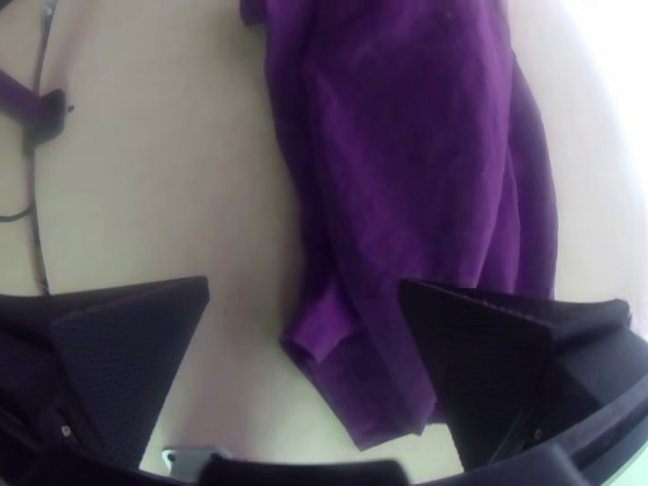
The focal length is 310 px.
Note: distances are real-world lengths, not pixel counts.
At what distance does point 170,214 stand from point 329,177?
11.1cm

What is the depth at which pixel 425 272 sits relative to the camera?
0.523 ft

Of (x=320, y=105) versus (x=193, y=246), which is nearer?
(x=320, y=105)

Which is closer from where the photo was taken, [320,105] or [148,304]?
[148,304]

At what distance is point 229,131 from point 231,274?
3.80 inches

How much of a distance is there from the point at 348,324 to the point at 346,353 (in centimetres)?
3.2

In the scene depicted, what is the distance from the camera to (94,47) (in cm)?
17.4

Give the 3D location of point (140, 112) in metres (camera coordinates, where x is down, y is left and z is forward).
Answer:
(-0.093, 0.135, 0.184)

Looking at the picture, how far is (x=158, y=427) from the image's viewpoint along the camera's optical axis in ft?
0.608

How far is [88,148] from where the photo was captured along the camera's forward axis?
177 mm

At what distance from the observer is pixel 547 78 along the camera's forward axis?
0.245m

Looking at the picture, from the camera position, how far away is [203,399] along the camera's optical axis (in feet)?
0.628

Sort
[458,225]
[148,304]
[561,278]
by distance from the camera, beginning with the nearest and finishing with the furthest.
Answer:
[148,304]
[458,225]
[561,278]

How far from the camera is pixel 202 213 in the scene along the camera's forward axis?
7.58 inches

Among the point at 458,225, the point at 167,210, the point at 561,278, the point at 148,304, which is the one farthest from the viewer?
the point at 561,278

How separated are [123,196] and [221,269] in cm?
8.9

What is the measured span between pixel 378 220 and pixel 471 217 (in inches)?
1.98

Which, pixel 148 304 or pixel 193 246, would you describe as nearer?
pixel 148 304

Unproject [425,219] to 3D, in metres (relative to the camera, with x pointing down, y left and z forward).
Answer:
(-0.012, -0.053, 0.157)

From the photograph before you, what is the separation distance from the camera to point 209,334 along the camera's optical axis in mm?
193

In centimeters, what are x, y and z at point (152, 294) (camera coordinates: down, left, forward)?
(1.4, 4.3, 6.9)

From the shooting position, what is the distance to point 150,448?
184mm

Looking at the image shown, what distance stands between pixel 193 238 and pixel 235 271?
0.036m
